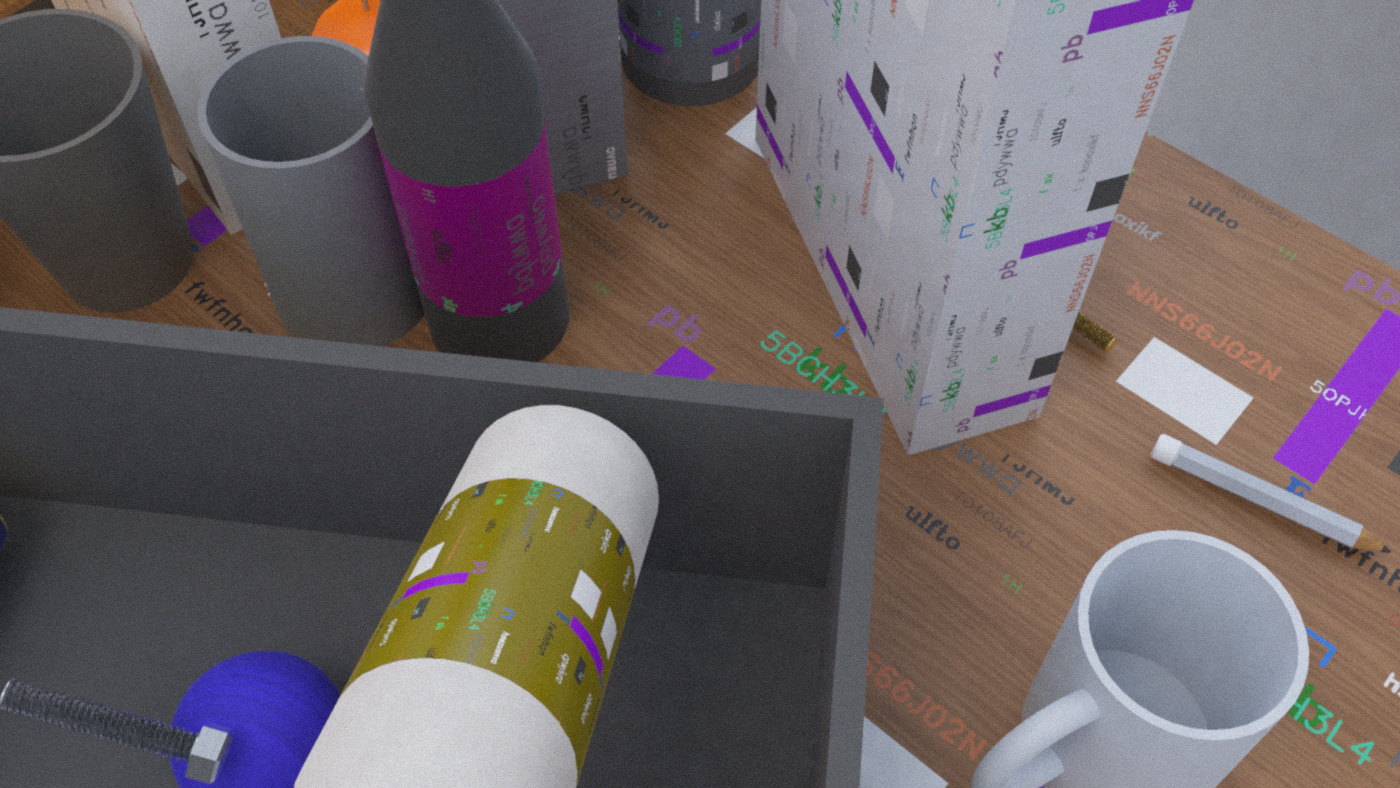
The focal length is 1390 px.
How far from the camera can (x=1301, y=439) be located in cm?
56.0

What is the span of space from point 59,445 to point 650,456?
0.220m

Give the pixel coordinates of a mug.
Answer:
[1168,656]

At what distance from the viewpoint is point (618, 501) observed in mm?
390

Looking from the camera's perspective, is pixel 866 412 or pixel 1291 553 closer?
pixel 866 412

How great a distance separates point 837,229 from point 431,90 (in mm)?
185

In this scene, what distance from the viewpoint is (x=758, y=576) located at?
0.520m

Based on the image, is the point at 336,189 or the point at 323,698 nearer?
the point at 323,698

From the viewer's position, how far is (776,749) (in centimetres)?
48.6

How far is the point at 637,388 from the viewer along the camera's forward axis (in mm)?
430

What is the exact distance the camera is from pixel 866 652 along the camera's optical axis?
38.1 centimetres

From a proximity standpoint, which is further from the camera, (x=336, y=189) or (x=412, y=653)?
(x=336, y=189)

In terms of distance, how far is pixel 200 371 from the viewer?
0.448 m

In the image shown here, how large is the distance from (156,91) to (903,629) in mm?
373

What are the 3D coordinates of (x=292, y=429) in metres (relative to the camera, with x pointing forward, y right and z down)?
(0.472, -0.138, 0.012)

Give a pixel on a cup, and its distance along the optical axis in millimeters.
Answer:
(97, 179), 526 millimeters

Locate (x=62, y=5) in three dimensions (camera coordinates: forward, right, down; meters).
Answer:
(0.673, -0.308, -0.188)

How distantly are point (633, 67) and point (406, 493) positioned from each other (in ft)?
0.859

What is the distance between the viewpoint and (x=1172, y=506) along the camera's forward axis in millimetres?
543
